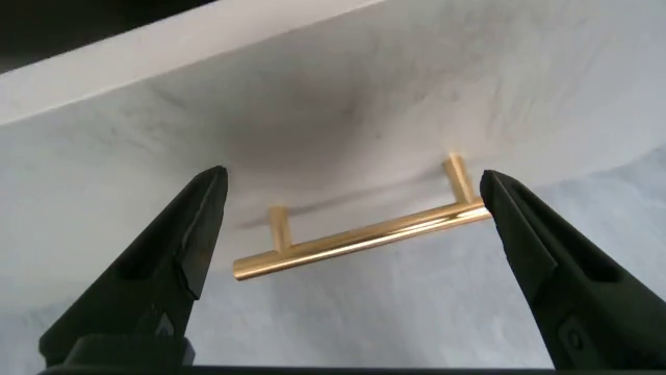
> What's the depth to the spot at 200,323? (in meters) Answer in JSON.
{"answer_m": 0.586}
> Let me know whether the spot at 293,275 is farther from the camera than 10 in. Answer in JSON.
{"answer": true}
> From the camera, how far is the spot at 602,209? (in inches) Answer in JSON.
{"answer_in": 20.2}
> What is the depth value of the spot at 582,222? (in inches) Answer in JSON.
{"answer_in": 20.3}
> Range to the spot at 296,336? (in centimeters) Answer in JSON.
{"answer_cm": 54.6}
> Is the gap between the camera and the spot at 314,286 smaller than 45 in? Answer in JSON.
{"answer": true}
